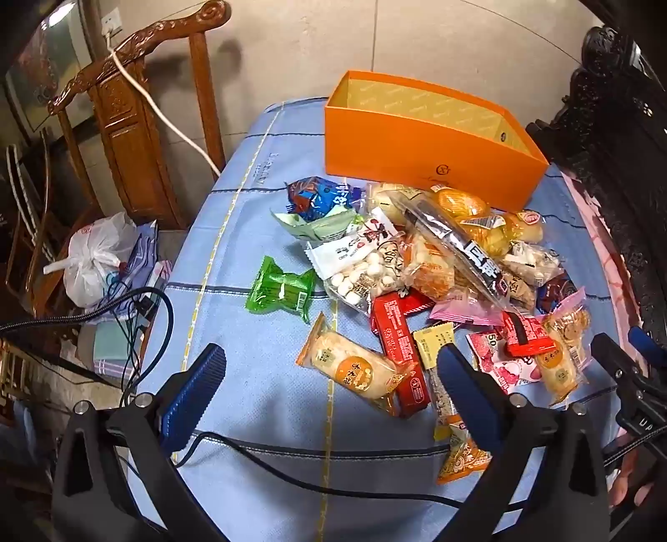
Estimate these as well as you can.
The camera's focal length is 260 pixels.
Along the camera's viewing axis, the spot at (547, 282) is 245 millimetres out.
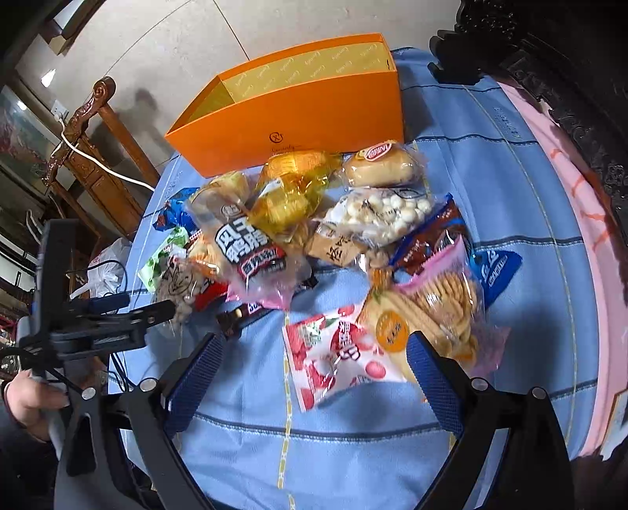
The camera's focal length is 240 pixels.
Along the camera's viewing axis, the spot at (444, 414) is 65 millimetres out.
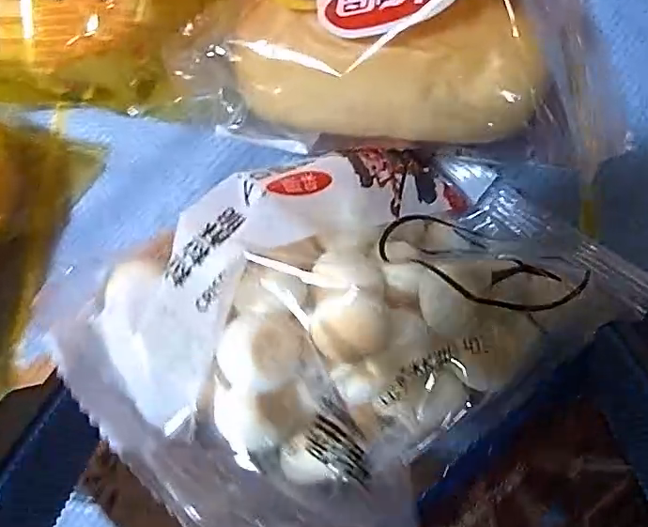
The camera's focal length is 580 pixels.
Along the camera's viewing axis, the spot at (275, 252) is 99 millimetres out.
